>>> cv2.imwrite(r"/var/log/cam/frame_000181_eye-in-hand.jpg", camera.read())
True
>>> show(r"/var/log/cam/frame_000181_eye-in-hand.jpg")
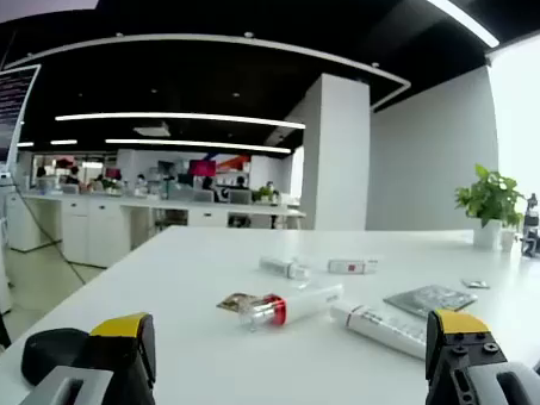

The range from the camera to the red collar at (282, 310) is 0.311 m.
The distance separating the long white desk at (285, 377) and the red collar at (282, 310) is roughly 0.111 m.
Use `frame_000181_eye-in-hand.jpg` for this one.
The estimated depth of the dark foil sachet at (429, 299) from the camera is 0.363 m.
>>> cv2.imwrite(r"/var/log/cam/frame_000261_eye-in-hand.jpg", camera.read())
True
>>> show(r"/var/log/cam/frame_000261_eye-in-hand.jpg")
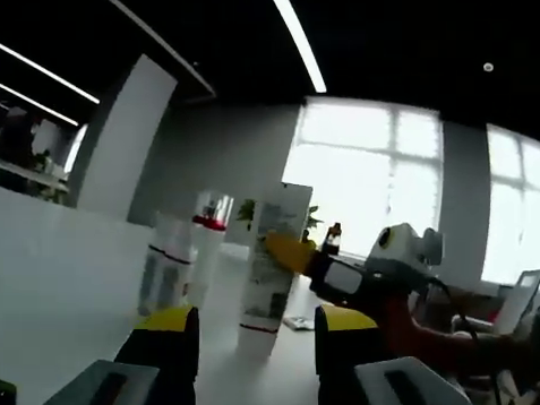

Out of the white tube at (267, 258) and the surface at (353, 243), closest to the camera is the white tube at (267, 258).
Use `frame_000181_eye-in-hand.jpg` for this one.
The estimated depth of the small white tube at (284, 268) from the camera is 0.537 m.
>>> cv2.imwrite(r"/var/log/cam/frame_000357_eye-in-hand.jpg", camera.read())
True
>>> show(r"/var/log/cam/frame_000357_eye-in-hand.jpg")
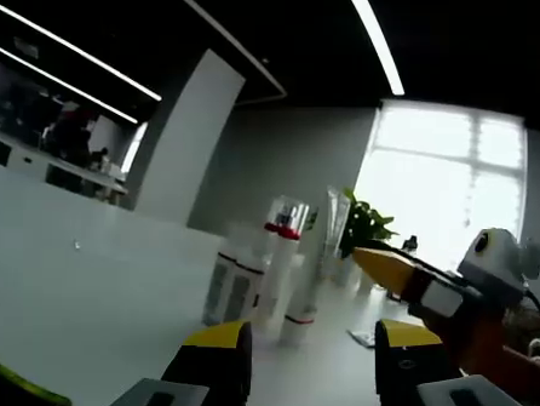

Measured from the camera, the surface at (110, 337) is 0.158 m away.
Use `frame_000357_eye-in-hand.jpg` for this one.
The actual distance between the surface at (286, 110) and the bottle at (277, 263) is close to 3.402 m.
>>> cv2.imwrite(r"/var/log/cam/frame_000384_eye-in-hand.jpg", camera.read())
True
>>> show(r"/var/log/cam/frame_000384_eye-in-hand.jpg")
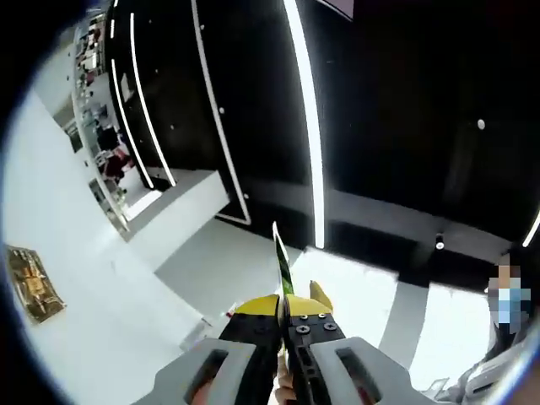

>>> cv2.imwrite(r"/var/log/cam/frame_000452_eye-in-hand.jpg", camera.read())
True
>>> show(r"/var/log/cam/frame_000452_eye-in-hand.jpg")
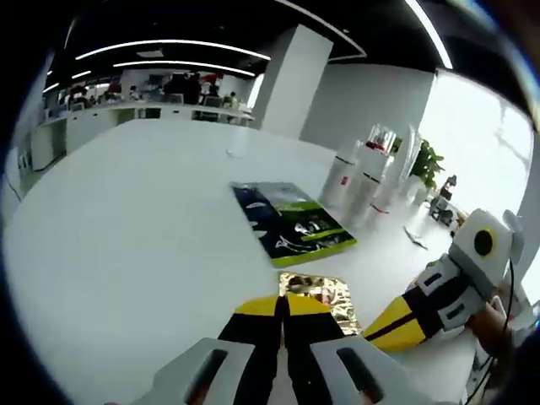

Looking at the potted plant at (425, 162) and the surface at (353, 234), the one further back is the potted plant at (425, 162).
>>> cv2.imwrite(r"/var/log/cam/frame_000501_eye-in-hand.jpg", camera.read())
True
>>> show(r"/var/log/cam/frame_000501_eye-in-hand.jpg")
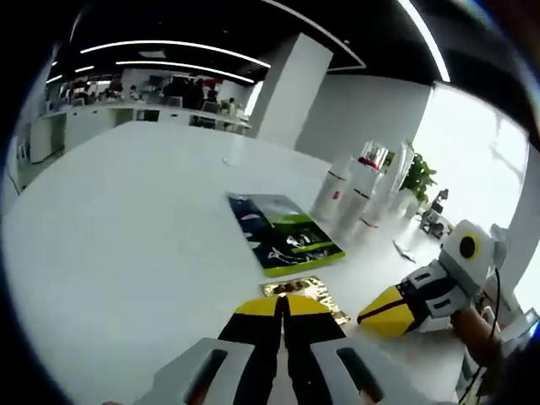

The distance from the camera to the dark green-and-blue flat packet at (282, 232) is 0.227 m.
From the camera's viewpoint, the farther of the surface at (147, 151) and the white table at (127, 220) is the surface at (147, 151).
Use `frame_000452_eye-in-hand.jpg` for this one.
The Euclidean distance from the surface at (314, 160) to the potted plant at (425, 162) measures 0.634 m.
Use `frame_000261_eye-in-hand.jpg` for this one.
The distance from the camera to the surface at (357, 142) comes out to 2.402 m.
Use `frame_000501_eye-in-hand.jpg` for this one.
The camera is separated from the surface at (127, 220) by 0.140 m.
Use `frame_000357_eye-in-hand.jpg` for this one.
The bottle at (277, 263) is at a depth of 0.305 m.
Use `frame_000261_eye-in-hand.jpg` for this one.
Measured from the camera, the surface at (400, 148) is 2.212 m away.
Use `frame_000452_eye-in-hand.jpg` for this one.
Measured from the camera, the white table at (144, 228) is 0.134 m away.
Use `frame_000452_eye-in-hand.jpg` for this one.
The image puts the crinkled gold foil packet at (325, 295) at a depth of 0.135 m.
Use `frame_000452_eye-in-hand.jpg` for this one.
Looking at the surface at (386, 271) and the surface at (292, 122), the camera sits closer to the surface at (386, 271).
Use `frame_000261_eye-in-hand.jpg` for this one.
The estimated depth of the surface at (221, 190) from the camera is 2.888 m.
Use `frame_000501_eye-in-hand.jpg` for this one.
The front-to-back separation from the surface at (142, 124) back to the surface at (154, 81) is 1.939 m.
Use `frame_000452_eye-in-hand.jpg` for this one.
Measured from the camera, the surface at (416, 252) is 0.260 m away.
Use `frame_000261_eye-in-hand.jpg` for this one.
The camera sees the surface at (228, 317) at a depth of 0.317 m.
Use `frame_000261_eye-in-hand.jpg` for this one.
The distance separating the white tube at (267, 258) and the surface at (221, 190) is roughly 2.722 m.
